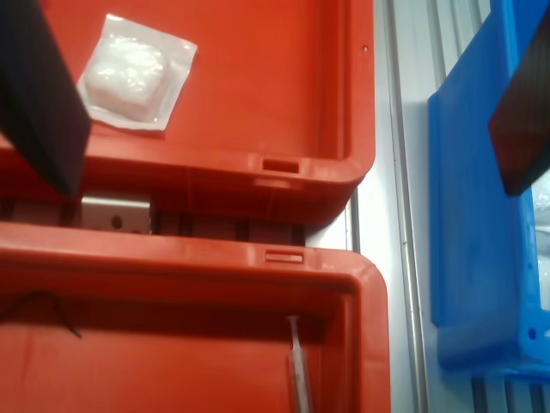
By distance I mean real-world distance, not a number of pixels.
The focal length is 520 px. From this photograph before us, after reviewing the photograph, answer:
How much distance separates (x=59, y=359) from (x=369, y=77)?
25.9 cm

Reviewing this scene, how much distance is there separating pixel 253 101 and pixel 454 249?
184mm

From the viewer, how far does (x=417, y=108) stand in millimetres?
426

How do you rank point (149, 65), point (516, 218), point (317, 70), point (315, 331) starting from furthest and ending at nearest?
point (317, 70), point (149, 65), point (315, 331), point (516, 218)

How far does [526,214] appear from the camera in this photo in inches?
10.55

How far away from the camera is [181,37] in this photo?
423mm

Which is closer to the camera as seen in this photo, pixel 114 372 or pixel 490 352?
pixel 490 352

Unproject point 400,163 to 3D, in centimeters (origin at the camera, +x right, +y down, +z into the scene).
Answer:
(9.7, -2.9, 40.6)

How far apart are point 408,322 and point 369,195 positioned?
0.310ft

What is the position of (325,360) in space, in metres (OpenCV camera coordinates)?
(0.031, 0.100, 0.328)

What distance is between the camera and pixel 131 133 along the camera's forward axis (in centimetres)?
38.8

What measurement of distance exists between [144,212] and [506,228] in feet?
0.688

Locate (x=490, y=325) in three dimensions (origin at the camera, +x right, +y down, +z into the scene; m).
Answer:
(0.116, 0.067, 0.284)

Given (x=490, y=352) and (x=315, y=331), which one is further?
(x=315, y=331)

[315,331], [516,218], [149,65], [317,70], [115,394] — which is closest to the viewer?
[516,218]

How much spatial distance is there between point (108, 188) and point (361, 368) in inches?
7.27

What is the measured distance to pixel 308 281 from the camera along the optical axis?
29.0cm

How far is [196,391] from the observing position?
1.063 ft

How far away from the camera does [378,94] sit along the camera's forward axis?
42.7 centimetres

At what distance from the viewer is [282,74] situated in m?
0.422

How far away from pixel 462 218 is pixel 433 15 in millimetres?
215

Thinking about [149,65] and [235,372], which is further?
[149,65]

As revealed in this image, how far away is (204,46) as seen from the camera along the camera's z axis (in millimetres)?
422
